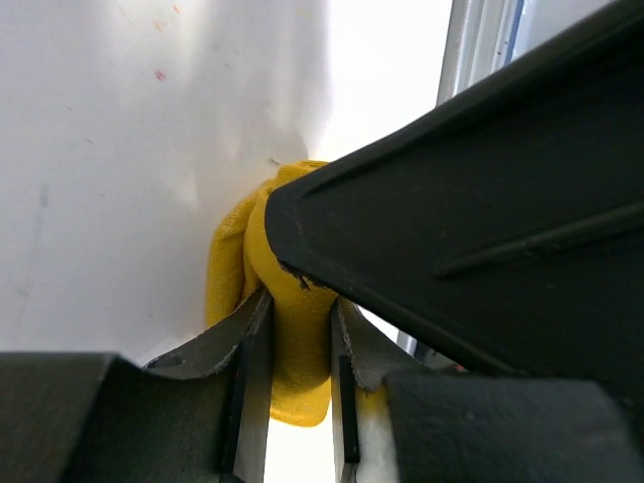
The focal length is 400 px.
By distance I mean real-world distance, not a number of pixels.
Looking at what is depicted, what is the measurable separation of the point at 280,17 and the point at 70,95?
6.9cm

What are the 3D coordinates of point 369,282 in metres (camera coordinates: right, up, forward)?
(0.008, -0.006, 0.067)

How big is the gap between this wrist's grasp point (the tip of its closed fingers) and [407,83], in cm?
11.4

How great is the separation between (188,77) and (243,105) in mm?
20

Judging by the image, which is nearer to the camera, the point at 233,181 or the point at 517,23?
the point at 233,181

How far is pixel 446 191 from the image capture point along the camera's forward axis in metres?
0.06

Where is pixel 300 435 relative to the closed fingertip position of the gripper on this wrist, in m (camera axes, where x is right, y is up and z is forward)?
(-0.005, -0.088, 0.067)

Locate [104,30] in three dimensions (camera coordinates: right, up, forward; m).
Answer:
(-0.051, 0.051, 0.092)

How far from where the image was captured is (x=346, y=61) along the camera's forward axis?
0.509 feet

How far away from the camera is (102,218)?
0.10m

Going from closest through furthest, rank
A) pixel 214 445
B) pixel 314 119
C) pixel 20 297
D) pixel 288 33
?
1. pixel 214 445
2. pixel 20 297
3. pixel 288 33
4. pixel 314 119

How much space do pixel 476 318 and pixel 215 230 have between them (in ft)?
0.31

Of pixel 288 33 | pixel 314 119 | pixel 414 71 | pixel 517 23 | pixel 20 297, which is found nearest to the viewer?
pixel 20 297

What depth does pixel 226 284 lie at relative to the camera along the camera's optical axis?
0.13 m

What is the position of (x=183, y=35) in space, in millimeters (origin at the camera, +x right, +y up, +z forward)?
(-37, 57, 106)

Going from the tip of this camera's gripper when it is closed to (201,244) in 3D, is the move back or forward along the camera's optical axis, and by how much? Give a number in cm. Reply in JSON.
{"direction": "back", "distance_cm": 1.8}

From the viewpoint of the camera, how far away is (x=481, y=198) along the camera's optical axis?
0.197 feet

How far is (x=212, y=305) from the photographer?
0.448 feet

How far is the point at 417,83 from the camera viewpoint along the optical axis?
196mm

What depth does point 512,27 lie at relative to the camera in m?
0.25

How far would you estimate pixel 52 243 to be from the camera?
9.8 cm

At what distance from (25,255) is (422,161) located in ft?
0.31

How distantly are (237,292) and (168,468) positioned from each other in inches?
3.40

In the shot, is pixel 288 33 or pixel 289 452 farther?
pixel 289 452

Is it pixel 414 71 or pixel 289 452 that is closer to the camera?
pixel 414 71

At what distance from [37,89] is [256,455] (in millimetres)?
103

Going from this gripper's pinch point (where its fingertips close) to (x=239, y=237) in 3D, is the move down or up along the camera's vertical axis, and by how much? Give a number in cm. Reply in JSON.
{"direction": "up", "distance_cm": 2.0}
